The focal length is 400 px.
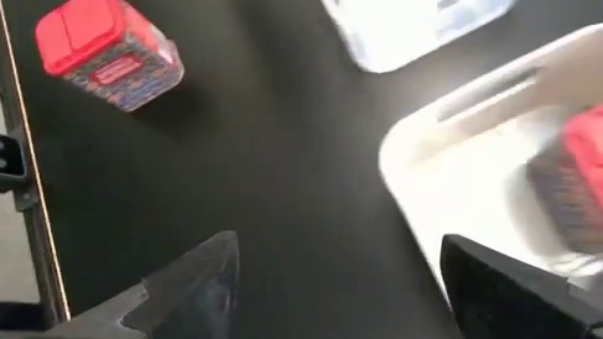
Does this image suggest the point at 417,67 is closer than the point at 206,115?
Yes

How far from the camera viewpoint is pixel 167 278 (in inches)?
2.94

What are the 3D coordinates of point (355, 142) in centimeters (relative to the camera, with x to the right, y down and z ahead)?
(3.9, -1.9, 29.0)

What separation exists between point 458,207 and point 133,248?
0.818 ft

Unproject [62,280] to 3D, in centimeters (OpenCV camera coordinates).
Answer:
(-20.2, 9.4, 33.4)

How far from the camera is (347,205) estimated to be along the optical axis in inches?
11.05

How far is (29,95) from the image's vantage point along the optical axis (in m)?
0.390

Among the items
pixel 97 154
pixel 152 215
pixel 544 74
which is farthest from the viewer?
pixel 97 154

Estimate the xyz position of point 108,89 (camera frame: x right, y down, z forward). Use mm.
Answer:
(-150, -62, 313)

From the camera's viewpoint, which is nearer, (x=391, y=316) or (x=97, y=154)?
(x=391, y=316)

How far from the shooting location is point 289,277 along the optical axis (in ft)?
0.920

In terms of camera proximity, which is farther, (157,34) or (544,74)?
(157,34)

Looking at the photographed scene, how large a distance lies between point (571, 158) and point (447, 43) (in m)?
0.136

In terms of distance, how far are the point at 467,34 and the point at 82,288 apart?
36.0 centimetres

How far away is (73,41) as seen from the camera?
27.0 centimetres

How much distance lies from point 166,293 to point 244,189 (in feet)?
0.779

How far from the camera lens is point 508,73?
19.7 centimetres

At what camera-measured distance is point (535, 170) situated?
23.5cm

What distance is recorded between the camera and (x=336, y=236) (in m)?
0.278

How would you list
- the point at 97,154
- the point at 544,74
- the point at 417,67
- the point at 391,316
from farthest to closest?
the point at 97,154, the point at 417,67, the point at 391,316, the point at 544,74

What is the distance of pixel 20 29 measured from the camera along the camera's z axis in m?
0.414

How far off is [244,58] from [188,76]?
5.2 cm

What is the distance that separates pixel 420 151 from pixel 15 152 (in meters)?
0.343
